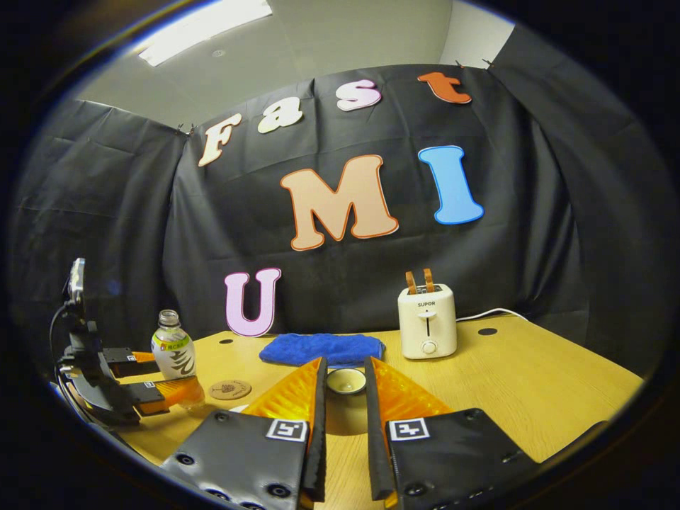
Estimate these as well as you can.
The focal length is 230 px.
Is distance camera to point <445, 205> smaller than 10 inches?
No
The pale teacup lid at <346, 382> or the blue cloth at <322, 348>: which one is farther away from the camera?
blue cloth
Is the white toaster at <426, 329> at less than 37 inches from the camera?
Yes
Work out how far the bottle at <172, 348> is from the camera's viewpoint. [inches] Number only.
7.9
I'd like the distance from the camera to the round coaster at <230, 389>. [inches] Number only.
13.9
Calculate the distance from the blue cloth at <322, 348> to the bottle at <172, 348>. [inches] Number only.
15.8
How far does the camera sit from point <175, 210>? [inches] Number only.
39.8
At what distance from the camera does point <383, 269> appear? [inches] Number only.
29.0
